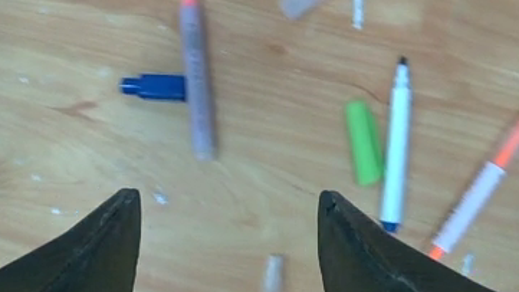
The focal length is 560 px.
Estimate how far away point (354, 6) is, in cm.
29.1
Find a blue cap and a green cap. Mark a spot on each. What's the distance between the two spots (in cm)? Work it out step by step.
Blue cap: at (153, 87), depth ≈ 28.8 cm
Green cap: at (361, 141), depth ≈ 27.6 cm
Gap across the image ≈ 10.8 cm
Depth gap = 28.8 - 27.6 = 1.2 cm
Distance = √(gap across the image² + depth gap²) = √(10.8² + 1.2²) = 10.9 cm
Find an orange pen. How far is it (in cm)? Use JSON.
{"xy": [489, 179], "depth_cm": 26.8}
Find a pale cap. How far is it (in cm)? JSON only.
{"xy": [271, 286], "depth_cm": 28.4}
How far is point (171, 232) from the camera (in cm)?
29.3
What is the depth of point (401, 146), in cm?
27.5
